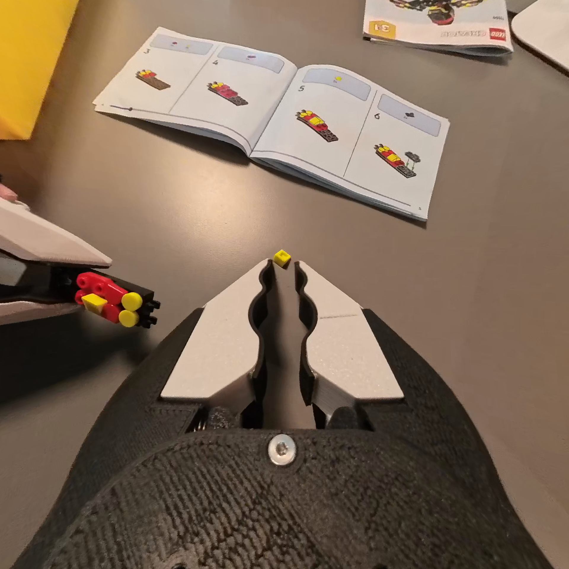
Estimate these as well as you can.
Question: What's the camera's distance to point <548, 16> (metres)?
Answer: 0.244 m

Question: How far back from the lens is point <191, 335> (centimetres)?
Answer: 8.4 cm

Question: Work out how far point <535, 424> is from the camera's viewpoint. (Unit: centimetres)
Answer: 13.5 cm

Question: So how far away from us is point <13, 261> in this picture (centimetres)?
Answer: 13.5 cm

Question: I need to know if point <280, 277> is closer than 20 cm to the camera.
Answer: Yep

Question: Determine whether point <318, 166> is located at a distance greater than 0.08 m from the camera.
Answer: Yep

